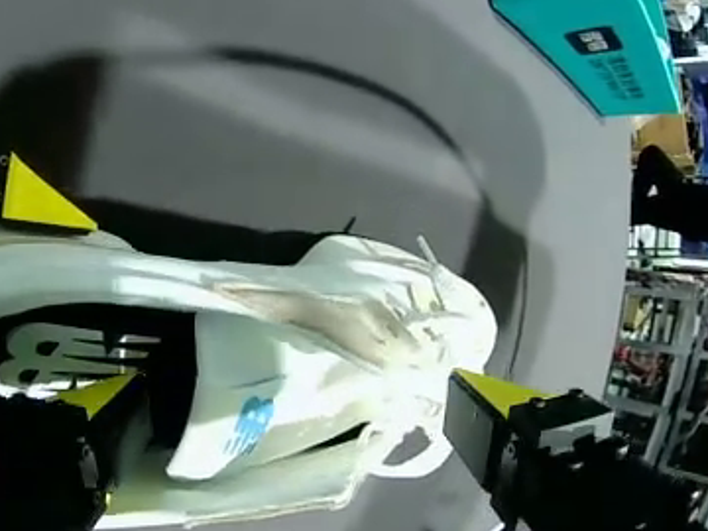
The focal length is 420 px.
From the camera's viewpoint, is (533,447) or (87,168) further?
(87,168)

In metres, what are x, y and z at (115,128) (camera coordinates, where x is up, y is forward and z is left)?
(0.056, 0.146, 0.098)

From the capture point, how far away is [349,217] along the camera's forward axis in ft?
0.763

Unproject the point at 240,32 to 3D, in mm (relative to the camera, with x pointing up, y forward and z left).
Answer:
(114, 175, 53)

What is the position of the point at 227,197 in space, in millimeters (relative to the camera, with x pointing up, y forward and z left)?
(31, 184, 58)

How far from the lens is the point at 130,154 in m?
0.152

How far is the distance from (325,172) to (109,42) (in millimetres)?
128

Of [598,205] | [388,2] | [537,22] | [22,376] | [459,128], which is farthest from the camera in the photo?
[598,205]

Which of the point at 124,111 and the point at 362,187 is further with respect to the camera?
the point at 362,187

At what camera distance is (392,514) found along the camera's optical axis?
309mm

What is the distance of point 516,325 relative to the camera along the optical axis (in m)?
0.389

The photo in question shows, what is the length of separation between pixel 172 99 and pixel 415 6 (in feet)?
0.628

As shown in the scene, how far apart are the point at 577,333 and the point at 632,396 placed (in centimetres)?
198.7

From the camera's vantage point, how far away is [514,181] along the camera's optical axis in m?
0.354

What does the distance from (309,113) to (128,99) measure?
9.4cm

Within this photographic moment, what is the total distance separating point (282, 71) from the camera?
0.194m

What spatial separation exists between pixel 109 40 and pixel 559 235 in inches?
18.15

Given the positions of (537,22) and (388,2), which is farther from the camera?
(537,22)

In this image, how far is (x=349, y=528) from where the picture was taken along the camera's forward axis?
0.904ft

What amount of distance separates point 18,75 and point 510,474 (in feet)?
0.685

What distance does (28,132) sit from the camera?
4.78 inches

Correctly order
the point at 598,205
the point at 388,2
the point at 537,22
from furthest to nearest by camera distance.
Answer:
the point at 598,205 → the point at 537,22 → the point at 388,2

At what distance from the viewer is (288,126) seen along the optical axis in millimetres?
200
